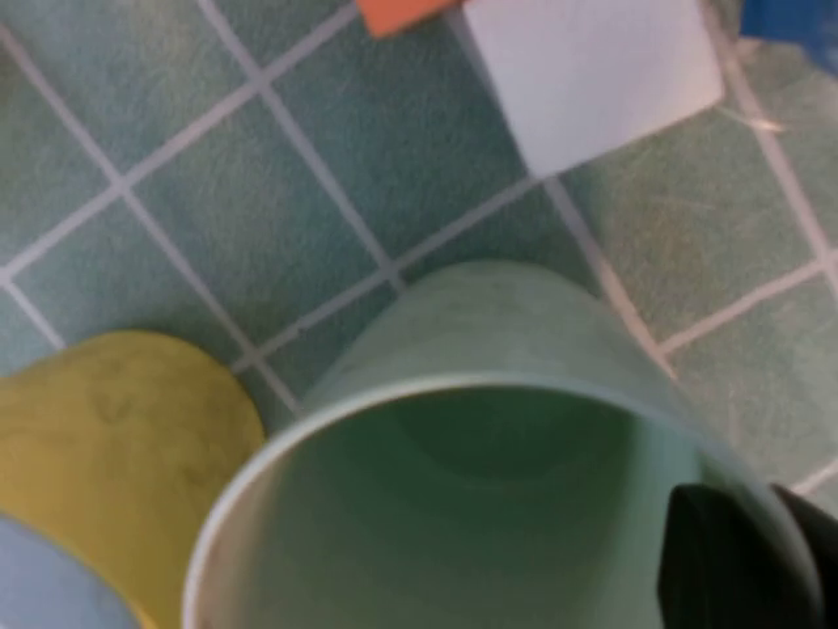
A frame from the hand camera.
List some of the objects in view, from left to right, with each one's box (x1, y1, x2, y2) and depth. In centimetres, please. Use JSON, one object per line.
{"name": "yellow cup", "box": [0, 332, 263, 629], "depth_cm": 13.7}
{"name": "white block", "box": [457, 0, 723, 177], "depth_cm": 13.2}

